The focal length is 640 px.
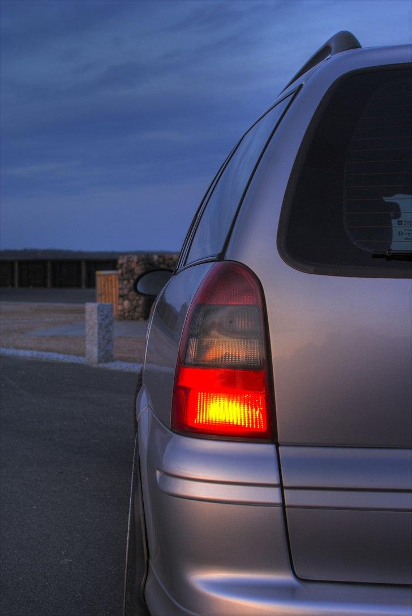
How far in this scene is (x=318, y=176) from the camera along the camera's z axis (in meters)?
1.62

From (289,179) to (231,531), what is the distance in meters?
0.86

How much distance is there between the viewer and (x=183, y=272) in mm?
2230

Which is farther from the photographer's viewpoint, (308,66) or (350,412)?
(308,66)

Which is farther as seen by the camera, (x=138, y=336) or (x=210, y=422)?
(x=138, y=336)

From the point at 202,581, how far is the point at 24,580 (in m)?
1.81

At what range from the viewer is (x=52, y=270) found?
46.0 meters

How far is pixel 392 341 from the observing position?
1.46m

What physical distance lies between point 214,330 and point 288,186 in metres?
0.41

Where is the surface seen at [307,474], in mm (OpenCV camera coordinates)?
(226, 370, 1439)

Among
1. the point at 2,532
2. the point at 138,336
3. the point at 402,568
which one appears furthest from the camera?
the point at 138,336

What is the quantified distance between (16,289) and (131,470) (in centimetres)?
3986

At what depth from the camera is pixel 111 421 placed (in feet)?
19.5

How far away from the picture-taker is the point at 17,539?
11.2ft

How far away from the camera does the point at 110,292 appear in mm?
19531

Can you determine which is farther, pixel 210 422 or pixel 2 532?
pixel 2 532

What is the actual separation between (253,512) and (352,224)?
2.38 feet

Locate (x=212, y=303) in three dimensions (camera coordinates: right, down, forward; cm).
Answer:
(2, -1, 160)

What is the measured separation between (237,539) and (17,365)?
861cm

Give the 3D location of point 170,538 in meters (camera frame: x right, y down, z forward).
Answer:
(-0.08, 0.55, 1.53)

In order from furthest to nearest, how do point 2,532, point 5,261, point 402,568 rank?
1. point 5,261
2. point 2,532
3. point 402,568

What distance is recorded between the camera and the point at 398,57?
67.7 inches

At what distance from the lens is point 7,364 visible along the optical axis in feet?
31.6
